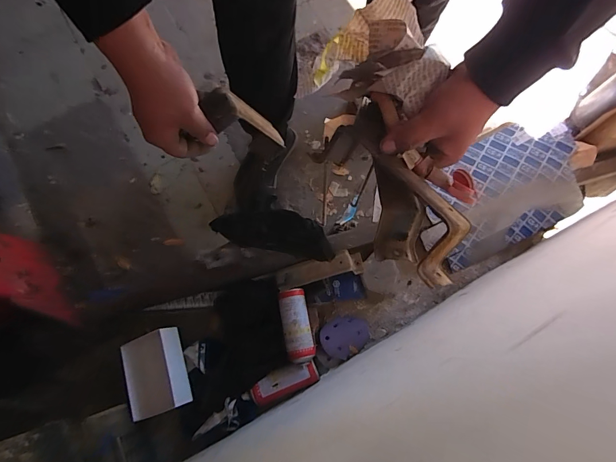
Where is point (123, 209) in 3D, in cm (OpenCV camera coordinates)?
(-50.7, -5.9, 100.3)

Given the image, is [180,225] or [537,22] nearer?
[537,22]

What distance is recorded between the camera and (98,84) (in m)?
1.093

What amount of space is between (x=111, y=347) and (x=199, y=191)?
44.7 cm

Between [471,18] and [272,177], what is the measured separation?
1.477 metres

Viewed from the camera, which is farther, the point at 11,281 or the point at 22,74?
the point at 22,74

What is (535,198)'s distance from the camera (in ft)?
3.060

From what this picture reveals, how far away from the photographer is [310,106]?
42.78 inches

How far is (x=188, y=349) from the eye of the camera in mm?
866

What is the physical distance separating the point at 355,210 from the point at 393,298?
0.257 meters

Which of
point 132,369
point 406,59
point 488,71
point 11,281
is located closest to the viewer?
point 488,71

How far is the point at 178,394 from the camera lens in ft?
2.627

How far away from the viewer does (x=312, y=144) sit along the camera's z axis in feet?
3.449

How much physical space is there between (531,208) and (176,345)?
0.942 m

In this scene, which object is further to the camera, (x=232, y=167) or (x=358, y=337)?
(x=232, y=167)

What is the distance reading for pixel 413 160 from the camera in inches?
16.59

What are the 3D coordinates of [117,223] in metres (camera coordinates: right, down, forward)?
(-0.516, -0.021, 0.991)

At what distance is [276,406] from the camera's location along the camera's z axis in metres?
0.824

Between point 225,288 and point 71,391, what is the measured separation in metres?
0.399

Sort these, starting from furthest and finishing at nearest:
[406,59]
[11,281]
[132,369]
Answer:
[132,369], [11,281], [406,59]

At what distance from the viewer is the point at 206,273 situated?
3.145 feet

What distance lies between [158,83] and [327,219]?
2.143 feet

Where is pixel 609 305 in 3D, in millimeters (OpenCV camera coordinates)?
(260, 64, 315)
